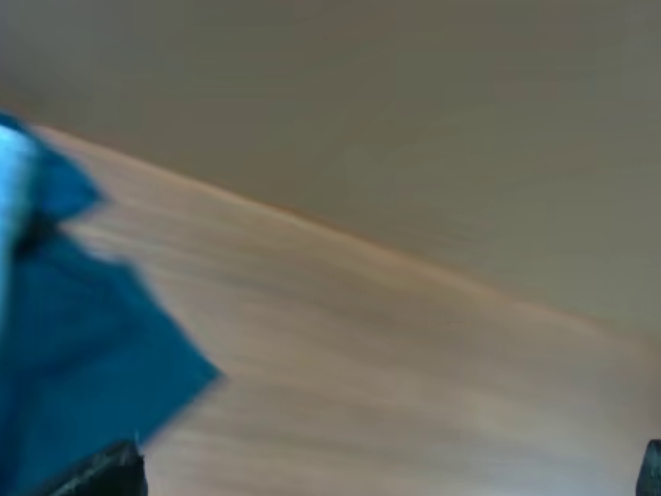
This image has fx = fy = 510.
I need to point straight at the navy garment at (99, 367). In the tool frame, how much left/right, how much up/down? Left by 23.5 centimeters; down by 16.4 centimeters
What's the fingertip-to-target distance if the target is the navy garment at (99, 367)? Approximately 38.8 centimeters
